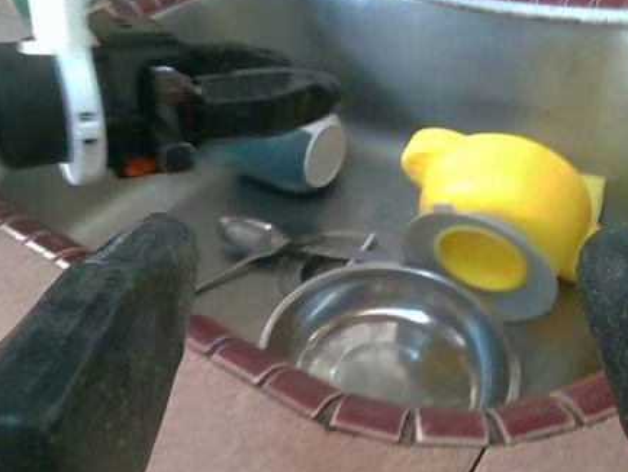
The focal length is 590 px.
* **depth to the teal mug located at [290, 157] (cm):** 45.8
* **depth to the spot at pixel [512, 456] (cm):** 13.7
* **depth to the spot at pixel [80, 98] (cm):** 20.5
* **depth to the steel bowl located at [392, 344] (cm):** 34.3
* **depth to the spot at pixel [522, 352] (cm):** 33.7
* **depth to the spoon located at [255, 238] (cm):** 44.5
